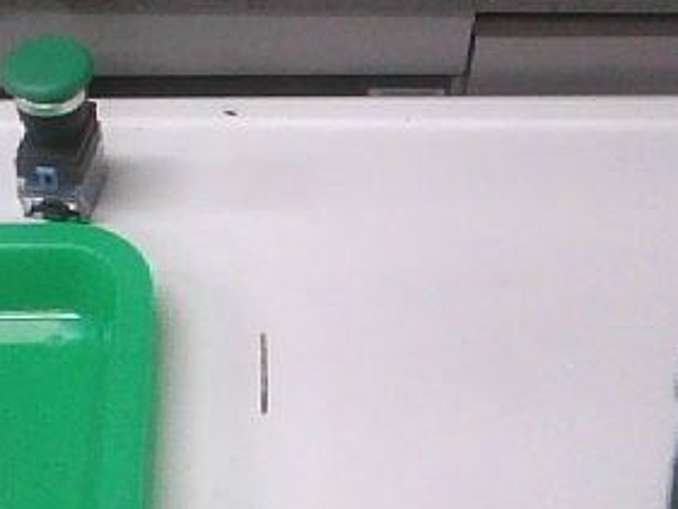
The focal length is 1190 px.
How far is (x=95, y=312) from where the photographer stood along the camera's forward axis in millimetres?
467

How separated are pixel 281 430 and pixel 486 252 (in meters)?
0.127

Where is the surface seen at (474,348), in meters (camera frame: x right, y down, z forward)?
(0.053, 0.037, 0.480)

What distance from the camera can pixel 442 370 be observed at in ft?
1.546

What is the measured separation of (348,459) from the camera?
441 millimetres

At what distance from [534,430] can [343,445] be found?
2.82 inches

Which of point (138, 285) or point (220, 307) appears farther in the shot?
point (220, 307)

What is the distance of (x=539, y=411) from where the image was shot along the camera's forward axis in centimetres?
46.2

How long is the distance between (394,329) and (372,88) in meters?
0.156

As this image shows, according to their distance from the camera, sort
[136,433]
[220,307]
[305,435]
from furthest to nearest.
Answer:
[220,307]
[305,435]
[136,433]

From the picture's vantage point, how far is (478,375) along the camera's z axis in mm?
472

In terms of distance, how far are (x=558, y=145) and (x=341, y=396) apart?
0.598ft

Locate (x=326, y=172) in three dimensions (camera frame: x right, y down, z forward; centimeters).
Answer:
(-0.5, -3.8, 54.5)

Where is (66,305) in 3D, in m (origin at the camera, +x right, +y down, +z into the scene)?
(-0.109, 0.020, 0.472)

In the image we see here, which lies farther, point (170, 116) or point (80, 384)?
point (170, 116)

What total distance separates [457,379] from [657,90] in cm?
21.8

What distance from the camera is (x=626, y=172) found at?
0.557m

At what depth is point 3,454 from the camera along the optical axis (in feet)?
1.410

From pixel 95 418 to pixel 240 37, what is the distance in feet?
0.678

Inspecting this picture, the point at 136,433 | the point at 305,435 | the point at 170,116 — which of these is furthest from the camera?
the point at 170,116

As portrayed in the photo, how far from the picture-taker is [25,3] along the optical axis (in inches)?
20.57

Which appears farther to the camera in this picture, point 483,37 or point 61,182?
point 483,37

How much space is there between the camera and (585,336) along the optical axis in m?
0.488
